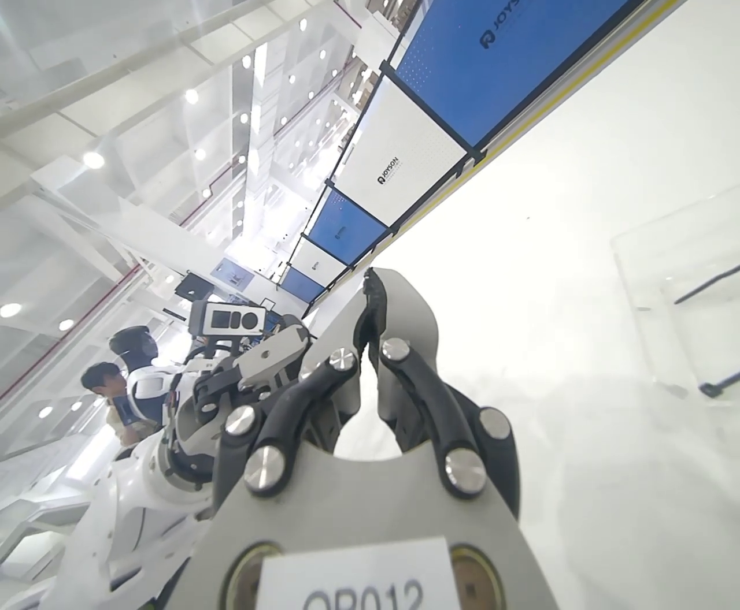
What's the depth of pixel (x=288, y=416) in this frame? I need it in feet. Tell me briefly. About 0.2 feet from the camera.
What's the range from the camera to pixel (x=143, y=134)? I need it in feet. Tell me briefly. Somewhere near 10.3 feet.
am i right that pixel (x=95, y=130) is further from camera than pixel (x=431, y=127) yes
